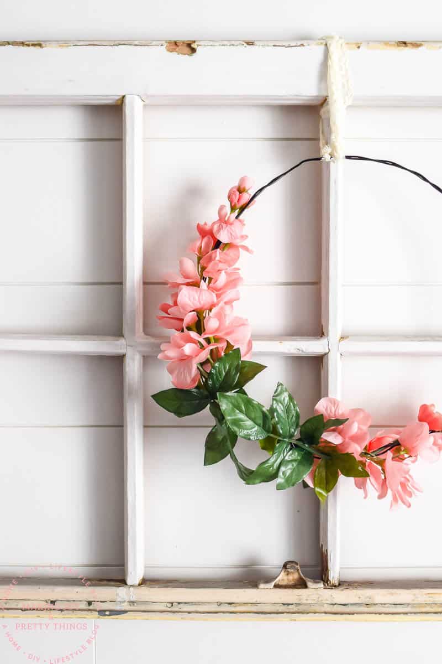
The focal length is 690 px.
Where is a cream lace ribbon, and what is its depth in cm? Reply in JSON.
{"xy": [335, 99], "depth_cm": 74.9}
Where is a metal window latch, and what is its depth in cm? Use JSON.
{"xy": [291, 578], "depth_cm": 78.2}
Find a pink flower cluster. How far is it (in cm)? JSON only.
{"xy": [206, 295], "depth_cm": 69.9}
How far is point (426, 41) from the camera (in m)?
0.765
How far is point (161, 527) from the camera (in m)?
0.805
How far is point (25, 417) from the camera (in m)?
0.806
